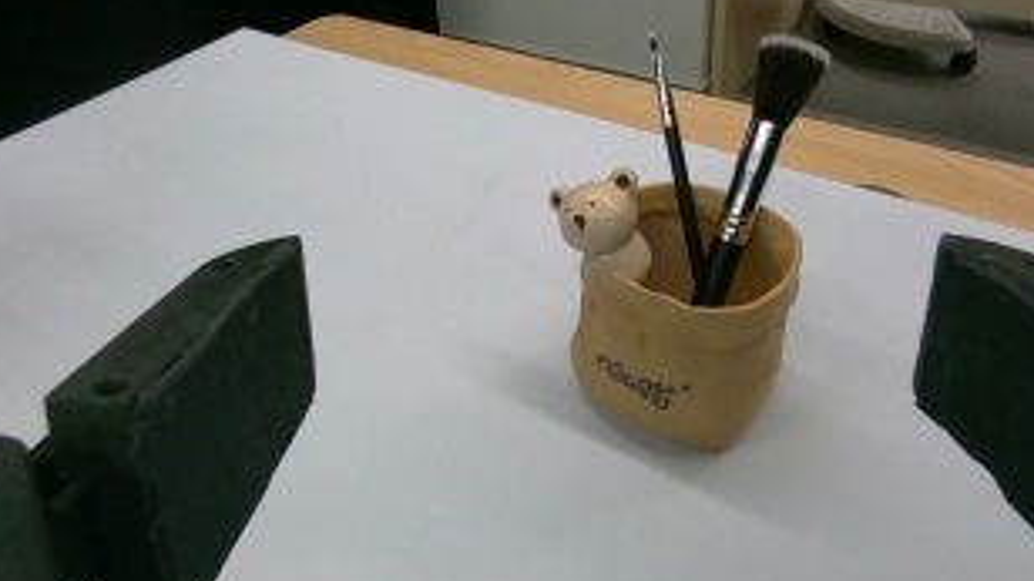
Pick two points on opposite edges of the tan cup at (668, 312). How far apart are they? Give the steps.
True size ≈ 7.0 cm
Endpoints: (583, 292), (779, 339)
Size in the image = √((779 - 583)² + (339 - 292)²) = 202 px
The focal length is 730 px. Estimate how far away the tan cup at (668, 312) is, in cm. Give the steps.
Depth = focal length · true size / size in the image = 730 · 7.0 / 202 = 25.3 cm
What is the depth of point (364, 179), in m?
0.450
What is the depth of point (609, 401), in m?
0.286
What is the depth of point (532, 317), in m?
0.344
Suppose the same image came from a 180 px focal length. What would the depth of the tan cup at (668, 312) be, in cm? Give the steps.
Depth = focal length · true size / size in the image = 180 · 7.0 / 202 = 6.2 cm
